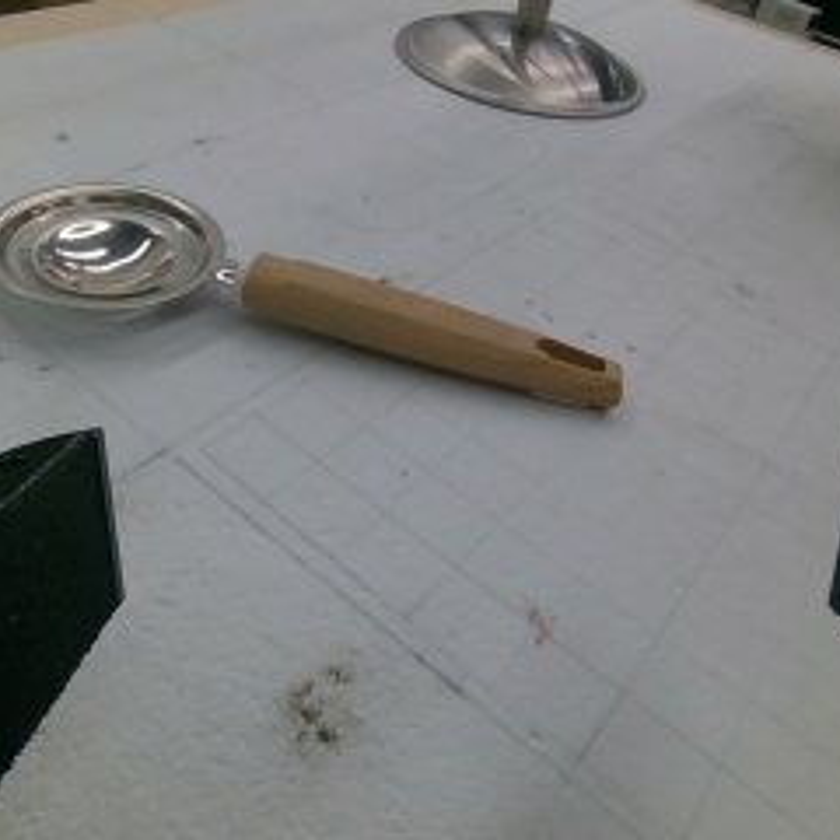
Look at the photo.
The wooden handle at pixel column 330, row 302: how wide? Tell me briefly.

Around 2.0 centimetres across.

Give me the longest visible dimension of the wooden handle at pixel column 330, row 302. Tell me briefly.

Roughly 11.7 centimetres at its longest.

